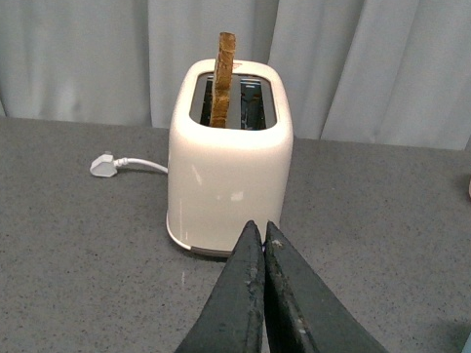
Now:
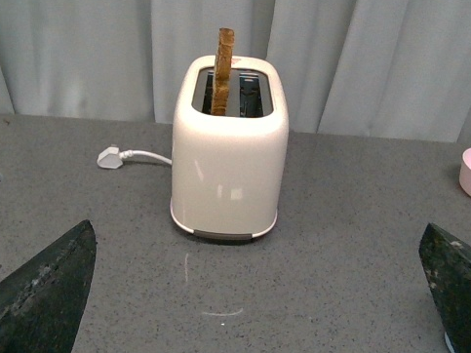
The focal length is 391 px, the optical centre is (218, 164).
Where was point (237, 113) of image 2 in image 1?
[238, 122]
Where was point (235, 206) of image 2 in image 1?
[235, 222]
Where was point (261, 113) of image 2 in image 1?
[264, 124]
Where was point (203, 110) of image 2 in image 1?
[201, 119]
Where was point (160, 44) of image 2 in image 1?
[157, 46]
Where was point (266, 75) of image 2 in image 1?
[269, 81]
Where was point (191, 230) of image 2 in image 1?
[188, 247]
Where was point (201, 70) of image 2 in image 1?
[200, 76]
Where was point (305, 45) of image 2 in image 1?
[309, 48]
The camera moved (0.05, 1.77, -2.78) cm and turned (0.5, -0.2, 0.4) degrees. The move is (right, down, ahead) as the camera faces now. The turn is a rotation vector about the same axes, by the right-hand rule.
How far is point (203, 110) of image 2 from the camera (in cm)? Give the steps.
Same point in image 1: (201, 119)
Lens distortion: small
Corrected for the turn = (201, 119) rotated by (-0.5, 0.2, -0.4) degrees = (202, 123)
Parallax in y = 123 − 110 = 13 px
Pixels from centre = 123 − 164 = -41 px
Depth = (focal length × move down − pixels from centre × move ahead) / parallax = (391 × 1.77 − (-41) × (-2.78)) / 13 = (692.07 − 113.98) / 13 = 578.09 / 13 = 44.5 cm
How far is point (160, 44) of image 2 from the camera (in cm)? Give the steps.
Same point in image 1: (157, 46)
Lens distortion: small
Corrected for the turn = (157, 46) rotated by (-0.5, 0.2, -0.4) degrees = (158, 50)
Parallax in y = 50 − 44 = 6 px, too small to triangulate
Depth ≈ 65.1 cm
